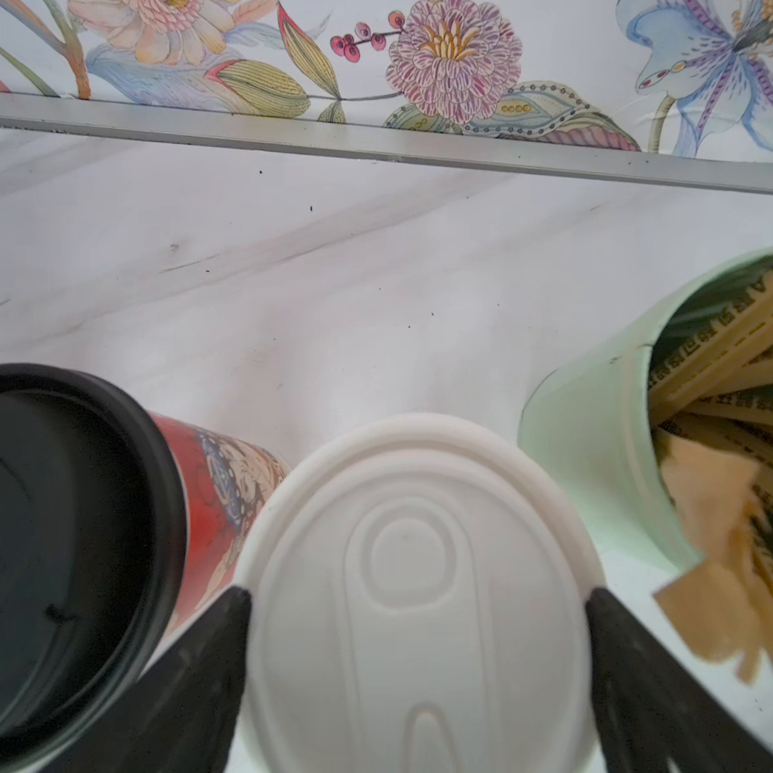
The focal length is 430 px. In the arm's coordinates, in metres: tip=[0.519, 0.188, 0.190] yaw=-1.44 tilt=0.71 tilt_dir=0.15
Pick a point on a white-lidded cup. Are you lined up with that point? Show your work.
White-lidded cup: pixel (416, 529)
Spot straight below the gripper: (416, 617)
Gap right in the picture ≈ 0.000 m
Gap up in the picture ≈ 0.018 m
Picture right, in the arm's axes = (cos(yaw), sin(yaw)) = (cos(-1.44), sin(-1.44)) = (0.130, -0.991)
Picture up, in the arm's axes = (-sin(yaw), cos(yaw)) = (0.991, 0.130)
Move = gap right × picture right + gap up × picture up = 0.000 × (0.130, -0.991) + 0.018 × (0.991, 0.130) = (0.018, 0.002) m
Goal = tip + move = (0.519, 0.188) + (0.018, 0.002) = (0.537, 0.190) m
Distance to move = √(0.018² + 0.002²) = 0.018 m
Lined up (within 0.02 m)? 0.018 < 0.02, so yes
